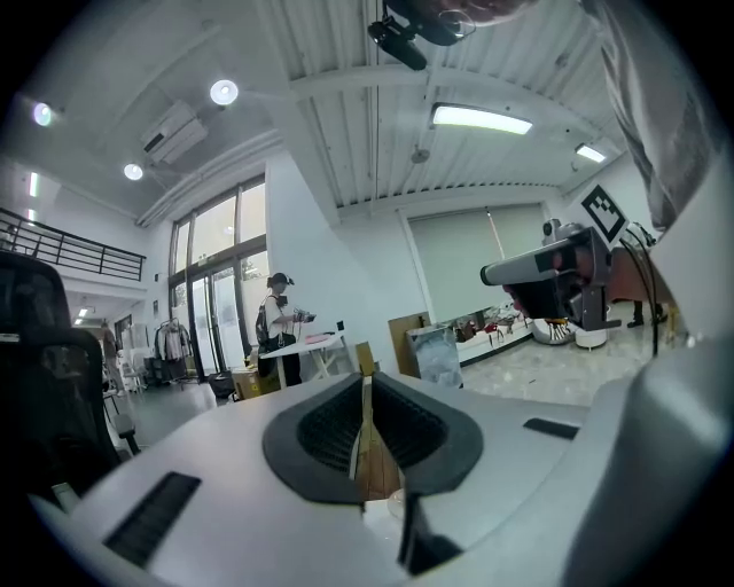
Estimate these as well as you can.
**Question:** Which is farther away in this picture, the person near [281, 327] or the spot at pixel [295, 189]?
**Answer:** The spot at pixel [295, 189]

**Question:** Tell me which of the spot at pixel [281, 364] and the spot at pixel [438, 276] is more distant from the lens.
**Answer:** The spot at pixel [438, 276]

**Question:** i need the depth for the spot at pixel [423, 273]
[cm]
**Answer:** About 254 centimeters

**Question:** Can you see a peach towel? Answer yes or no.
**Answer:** No

